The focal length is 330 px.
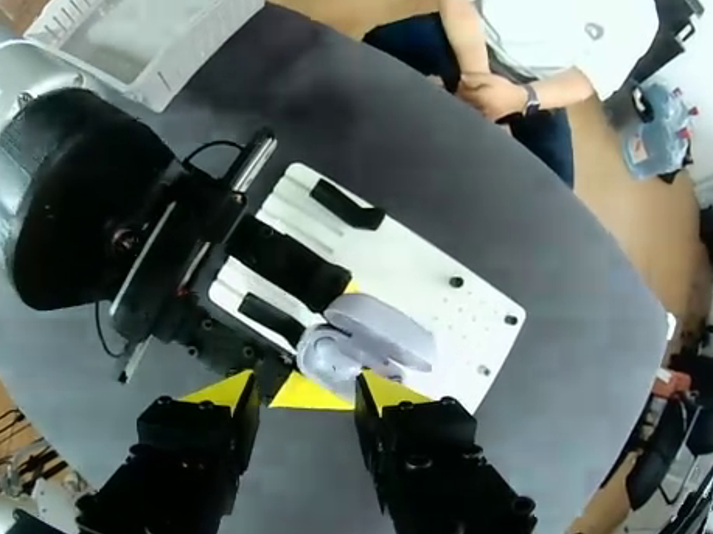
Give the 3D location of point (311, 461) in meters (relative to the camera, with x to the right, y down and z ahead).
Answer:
(-0.041, 0.203, 0.296)

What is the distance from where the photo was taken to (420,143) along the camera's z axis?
33.9cm

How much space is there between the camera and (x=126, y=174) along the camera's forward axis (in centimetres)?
7.6

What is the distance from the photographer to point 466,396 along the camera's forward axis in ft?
1.041

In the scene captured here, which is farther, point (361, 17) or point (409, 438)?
point (361, 17)

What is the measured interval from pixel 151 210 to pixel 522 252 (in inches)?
14.24

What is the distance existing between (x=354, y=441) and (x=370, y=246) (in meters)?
0.199

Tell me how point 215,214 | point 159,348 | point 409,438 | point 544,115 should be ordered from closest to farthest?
point 409,438, point 215,214, point 159,348, point 544,115

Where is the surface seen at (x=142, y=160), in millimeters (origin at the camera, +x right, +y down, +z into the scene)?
(-64, -32, 80)

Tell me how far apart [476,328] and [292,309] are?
0.613 ft

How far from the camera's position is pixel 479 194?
0.344m

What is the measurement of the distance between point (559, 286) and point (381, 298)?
0.767 ft

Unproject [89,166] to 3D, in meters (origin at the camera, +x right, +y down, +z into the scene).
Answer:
(-0.065, -0.025, 0.058)

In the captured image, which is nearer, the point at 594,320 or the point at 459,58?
the point at 594,320

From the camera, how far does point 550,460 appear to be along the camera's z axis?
33.7 cm

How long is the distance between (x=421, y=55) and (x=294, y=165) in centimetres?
59.0

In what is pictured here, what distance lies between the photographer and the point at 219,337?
0.126 m

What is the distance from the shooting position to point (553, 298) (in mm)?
349

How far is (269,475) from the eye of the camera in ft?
0.948

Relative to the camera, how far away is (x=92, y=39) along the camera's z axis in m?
0.290

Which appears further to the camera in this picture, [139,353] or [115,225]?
[139,353]

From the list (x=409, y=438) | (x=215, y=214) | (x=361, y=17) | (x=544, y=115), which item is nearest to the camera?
(x=409, y=438)

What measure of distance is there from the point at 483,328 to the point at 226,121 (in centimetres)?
35.2
